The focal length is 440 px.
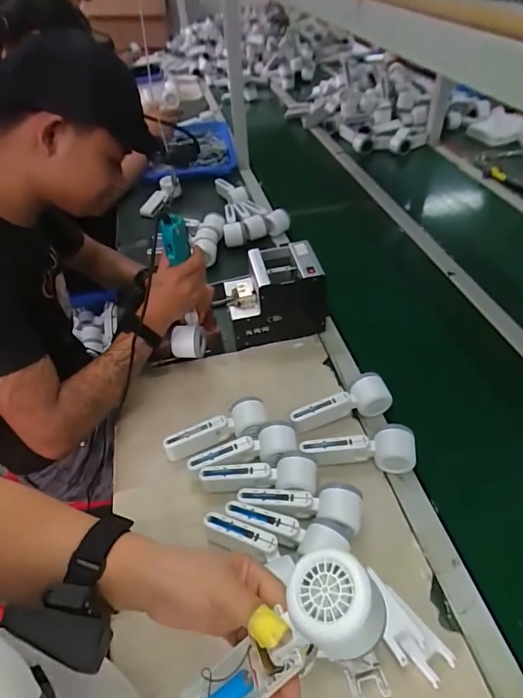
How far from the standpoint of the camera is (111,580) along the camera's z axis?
321mm

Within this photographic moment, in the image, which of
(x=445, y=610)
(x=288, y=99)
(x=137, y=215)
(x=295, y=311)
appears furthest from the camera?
(x=288, y=99)

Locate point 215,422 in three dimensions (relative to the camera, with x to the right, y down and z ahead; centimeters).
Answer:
(-7.1, 11.4, 67.9)

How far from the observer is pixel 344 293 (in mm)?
1073

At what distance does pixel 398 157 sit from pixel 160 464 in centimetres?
117.5

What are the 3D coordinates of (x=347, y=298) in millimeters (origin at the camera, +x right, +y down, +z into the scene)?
(211, -125, 1077)

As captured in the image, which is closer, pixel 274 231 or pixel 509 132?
pixel 274 231

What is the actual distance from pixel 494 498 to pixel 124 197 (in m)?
1.057

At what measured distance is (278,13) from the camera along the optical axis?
145.3 cm

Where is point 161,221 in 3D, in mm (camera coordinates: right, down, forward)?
(-143, -183, 626)

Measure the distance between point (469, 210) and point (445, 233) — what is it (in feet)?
0.421

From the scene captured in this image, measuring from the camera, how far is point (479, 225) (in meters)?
1.196

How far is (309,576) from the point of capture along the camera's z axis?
29.8 cm

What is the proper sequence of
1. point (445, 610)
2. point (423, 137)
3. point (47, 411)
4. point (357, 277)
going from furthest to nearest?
point (423, 137) > point (357, 277) > point (47, 411) > point (445, 610)

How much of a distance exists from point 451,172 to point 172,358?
106.5cm

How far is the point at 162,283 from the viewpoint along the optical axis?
701 millimetres

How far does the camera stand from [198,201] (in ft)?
4.063

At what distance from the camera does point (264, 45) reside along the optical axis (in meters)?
1.631

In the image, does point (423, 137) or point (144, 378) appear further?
point (423, 137)

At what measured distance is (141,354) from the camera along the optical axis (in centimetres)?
71.3

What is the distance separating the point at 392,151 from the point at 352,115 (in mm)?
190

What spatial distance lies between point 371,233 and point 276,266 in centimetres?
32.3
